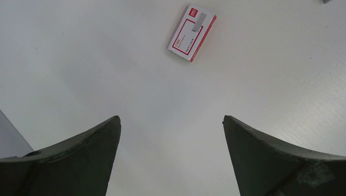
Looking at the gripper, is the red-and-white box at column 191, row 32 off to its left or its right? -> right
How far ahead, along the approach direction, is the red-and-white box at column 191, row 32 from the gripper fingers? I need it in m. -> 0.142 m
